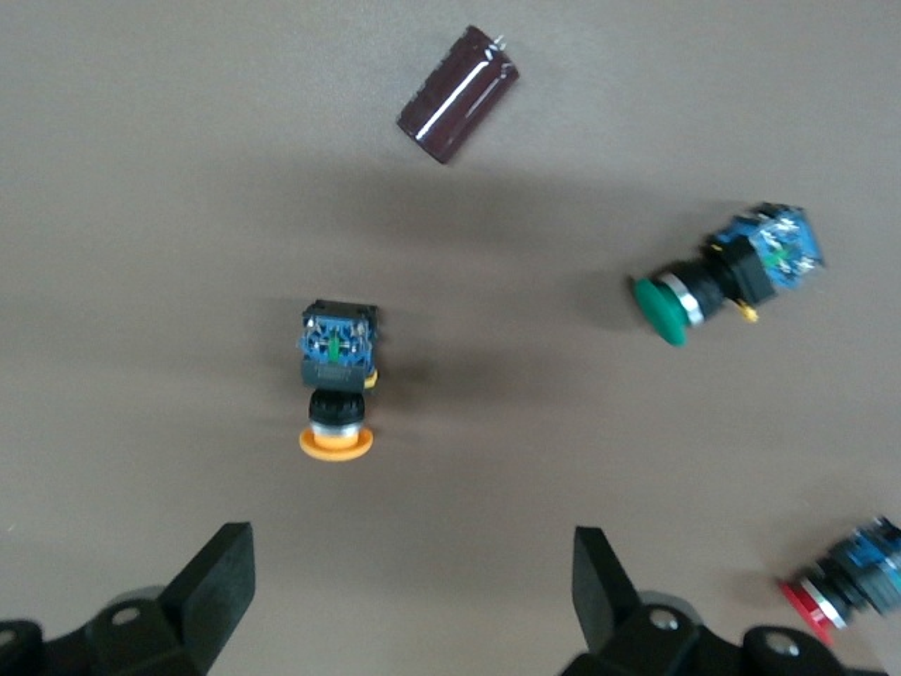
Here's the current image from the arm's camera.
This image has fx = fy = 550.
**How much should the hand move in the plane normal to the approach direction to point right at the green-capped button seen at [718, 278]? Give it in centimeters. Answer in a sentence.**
In the tool frame, pointing the fingers straight at the green-capped button seen at [718, 278] calls for a shift of 13.7 cm to the right and 7.8 cm up.

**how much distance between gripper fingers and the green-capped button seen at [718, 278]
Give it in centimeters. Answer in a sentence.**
The gap from the gripper tips to the green-capped button seen at [718, 278] is around 18.8 cm.

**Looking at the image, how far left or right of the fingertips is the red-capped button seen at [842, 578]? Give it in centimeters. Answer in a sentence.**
The off-center distance of the red-capped button seen at [842, 578] from the gripper centerline is 24.9 cm to the right.

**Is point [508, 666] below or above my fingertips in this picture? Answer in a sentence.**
In the picture, point [508, 666] is below the fingertips.

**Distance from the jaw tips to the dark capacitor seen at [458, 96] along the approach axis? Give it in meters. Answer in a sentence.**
Along the tool axis, the dark capacitor seen at [458, 96] sits beyond the tool tip by 0.084 m.

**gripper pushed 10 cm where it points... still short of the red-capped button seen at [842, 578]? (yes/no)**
yes

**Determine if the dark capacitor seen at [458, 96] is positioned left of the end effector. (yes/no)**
no

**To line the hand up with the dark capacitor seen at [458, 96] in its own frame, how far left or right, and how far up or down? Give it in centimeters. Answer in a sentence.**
To line the gripper up with the dark capacitor seen at [458, 96] in its own frame, it should move 1.3 cm to the right and 15.4 cm up.

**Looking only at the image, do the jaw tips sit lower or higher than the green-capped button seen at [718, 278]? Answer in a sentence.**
The jaw tips are lower in the image.

